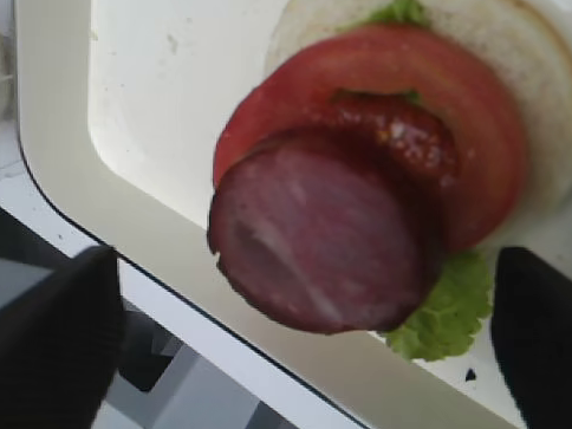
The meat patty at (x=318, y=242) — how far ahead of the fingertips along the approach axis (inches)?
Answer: Approximately 0.7in.
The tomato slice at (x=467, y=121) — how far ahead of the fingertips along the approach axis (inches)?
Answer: Approximately 0.6in.
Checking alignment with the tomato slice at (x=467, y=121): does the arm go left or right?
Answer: I'd say right.
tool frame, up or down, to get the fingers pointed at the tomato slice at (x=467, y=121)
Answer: The gripper should go up.
